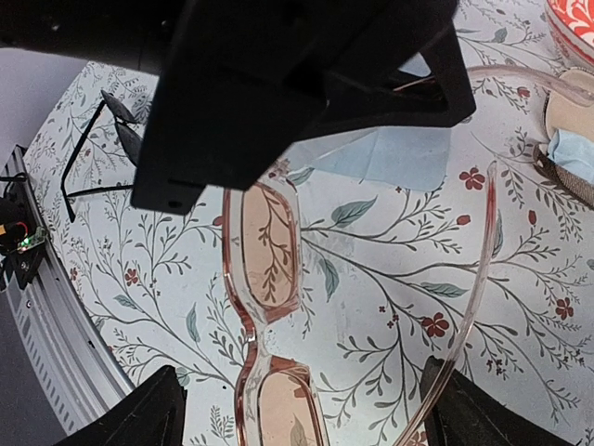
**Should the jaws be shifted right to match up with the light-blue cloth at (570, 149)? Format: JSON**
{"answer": true}

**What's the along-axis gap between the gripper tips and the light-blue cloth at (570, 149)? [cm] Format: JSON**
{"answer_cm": 9.1}

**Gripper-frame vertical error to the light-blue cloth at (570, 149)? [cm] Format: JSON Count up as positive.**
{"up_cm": 6.6}

